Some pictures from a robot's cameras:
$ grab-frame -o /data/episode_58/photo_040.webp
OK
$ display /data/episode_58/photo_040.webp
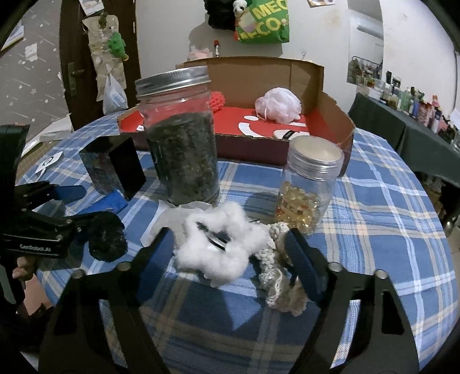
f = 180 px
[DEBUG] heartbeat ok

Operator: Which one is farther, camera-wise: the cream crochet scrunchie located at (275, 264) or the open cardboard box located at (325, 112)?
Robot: The open cardboard box.
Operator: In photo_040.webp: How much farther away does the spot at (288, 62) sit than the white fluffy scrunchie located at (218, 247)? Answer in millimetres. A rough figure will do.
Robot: 211mm.
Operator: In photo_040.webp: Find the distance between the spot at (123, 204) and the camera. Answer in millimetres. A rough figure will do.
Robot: 172mm.
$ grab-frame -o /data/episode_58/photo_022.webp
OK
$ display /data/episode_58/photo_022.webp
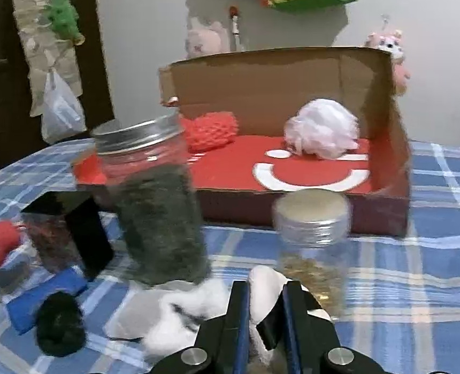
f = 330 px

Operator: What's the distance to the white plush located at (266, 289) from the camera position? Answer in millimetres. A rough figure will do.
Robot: 119mm.
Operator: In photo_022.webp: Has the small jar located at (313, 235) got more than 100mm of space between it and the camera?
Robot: Yes.
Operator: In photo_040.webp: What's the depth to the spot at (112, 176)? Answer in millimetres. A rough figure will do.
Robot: 167mm.
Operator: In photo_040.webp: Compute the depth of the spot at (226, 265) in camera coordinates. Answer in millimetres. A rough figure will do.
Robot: 97mm.
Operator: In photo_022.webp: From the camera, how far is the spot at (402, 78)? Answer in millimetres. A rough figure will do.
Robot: 1086mm.
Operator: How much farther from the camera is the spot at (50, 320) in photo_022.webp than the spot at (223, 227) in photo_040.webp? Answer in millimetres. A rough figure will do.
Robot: 60mm.
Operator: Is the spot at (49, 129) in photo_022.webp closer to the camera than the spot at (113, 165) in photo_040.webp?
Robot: No.
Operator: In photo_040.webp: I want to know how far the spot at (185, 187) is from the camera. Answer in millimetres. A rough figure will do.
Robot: 144mm.
